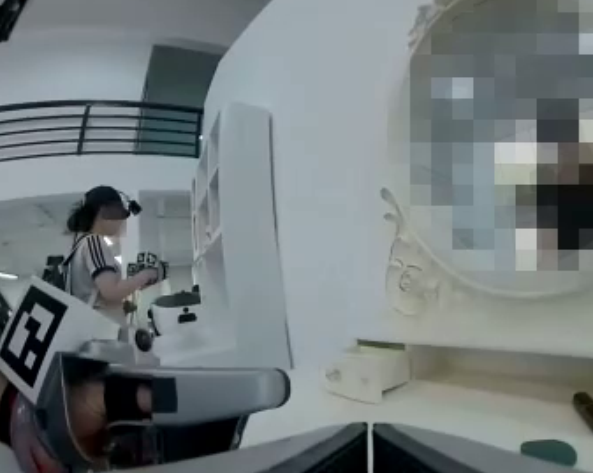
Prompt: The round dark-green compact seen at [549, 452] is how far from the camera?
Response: About 0.118 m.

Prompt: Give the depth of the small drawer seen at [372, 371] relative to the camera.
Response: About 0.366 m.

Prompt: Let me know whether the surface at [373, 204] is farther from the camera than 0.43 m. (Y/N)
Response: Y.

